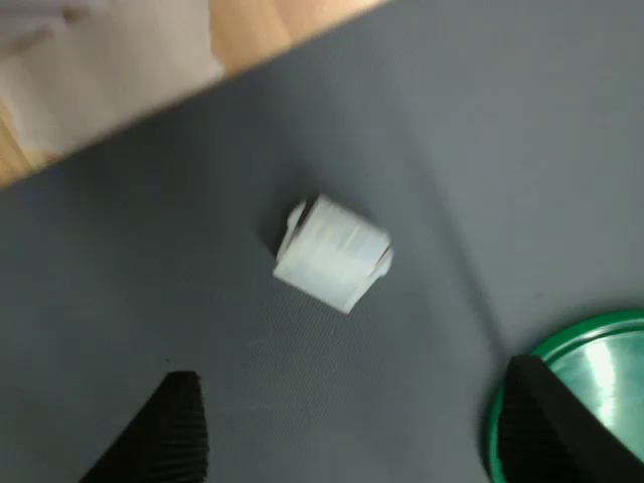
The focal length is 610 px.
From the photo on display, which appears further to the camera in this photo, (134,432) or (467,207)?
(467,207)

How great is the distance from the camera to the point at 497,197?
0.176 metres

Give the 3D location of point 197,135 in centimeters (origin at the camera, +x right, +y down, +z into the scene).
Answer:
(-3.5, -2.9, 17.0)

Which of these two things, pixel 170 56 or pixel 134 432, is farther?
pixel 170 56

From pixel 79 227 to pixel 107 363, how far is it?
4.4 centimetres

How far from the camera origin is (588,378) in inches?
7.45

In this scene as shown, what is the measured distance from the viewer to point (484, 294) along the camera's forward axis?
184mm

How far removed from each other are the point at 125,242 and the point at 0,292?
0.042 meters

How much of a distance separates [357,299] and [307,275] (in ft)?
0.082

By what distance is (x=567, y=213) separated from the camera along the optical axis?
0.177 metres

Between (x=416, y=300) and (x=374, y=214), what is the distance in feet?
0.098

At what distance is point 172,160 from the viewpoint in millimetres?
172

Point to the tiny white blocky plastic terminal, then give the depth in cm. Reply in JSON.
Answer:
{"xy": [332, 252], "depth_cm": 16.4}

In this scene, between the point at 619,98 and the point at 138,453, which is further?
the point at 619,98

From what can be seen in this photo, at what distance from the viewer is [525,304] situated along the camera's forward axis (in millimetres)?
185

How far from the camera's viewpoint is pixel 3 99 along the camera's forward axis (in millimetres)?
168

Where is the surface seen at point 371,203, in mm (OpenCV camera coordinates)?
(14, -11, 176)

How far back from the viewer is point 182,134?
0.558 ft
